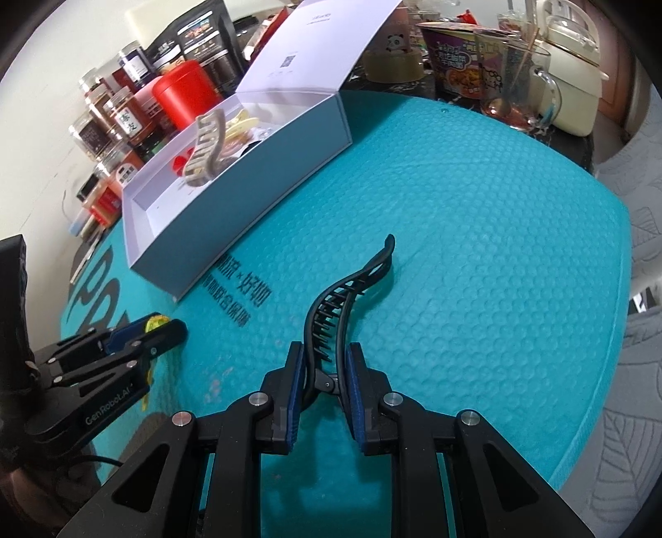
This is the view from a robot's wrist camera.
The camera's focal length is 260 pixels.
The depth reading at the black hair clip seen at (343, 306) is 127 millimeters.
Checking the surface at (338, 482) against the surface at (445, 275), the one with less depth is the surface at (338, 482).
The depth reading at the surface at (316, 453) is 114 millimeters.
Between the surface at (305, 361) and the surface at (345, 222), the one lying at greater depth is the surface at (345, 222).
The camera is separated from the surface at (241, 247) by 198 millimeters.
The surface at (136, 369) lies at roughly 101 millimeters from the camera.
